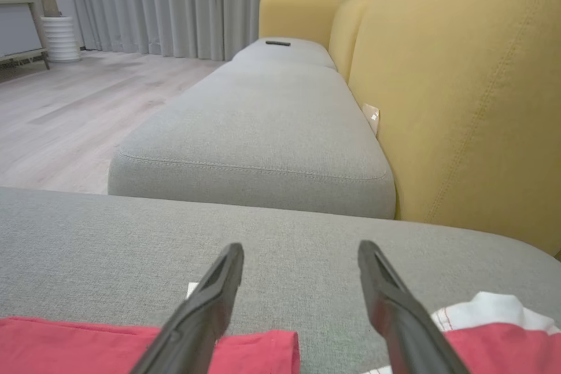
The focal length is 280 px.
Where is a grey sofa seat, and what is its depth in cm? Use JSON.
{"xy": [261, 140], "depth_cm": 54.7}
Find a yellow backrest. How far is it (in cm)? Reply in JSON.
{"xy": [513, 84], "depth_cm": 35.5}
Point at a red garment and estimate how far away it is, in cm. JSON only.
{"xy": [11, 365], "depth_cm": 15.8}
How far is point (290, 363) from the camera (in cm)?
16.6
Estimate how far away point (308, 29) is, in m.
2.30
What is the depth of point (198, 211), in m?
0.33
